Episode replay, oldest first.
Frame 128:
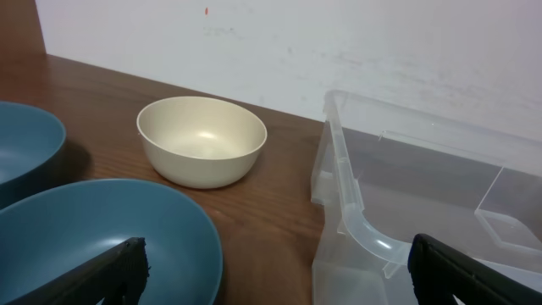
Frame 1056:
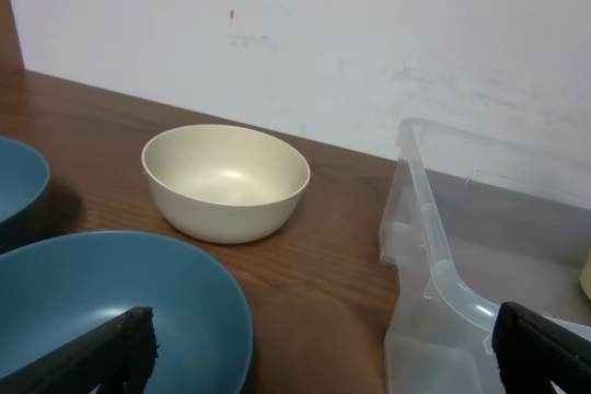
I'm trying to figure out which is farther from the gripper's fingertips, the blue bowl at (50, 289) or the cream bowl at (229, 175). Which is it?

the cream bowl

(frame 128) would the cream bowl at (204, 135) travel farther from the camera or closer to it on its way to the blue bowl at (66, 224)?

closer

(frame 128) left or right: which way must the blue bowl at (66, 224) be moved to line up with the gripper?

right

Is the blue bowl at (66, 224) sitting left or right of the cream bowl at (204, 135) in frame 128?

left

